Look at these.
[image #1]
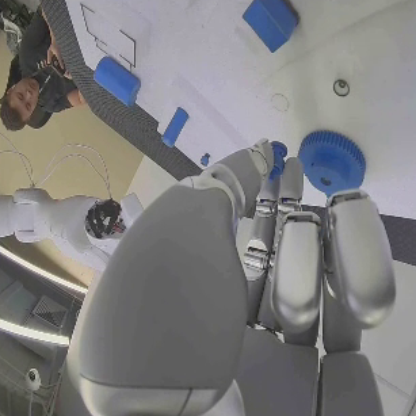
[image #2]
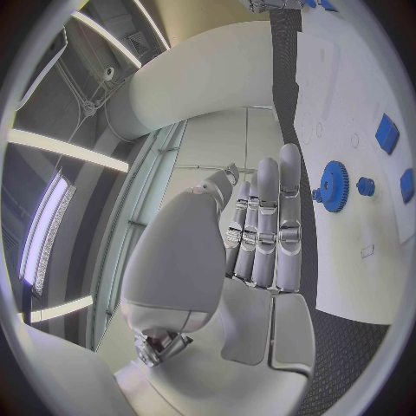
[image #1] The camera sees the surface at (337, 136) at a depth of 11.0 centimeters.
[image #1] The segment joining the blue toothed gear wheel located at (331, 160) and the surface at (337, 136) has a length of 1.6 centimeters.
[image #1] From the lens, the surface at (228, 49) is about 10.9 centimeters away.
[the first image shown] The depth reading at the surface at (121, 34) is 12.2 centimeters.
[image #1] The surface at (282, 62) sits 9.2 centimeters from the camera.
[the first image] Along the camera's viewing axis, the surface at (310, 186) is 19.1 centimeters out.
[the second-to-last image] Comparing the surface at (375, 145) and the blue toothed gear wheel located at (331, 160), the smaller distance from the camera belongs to the surface at (375, 145).
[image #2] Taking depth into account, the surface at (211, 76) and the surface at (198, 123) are 75.4 centimeters apart.
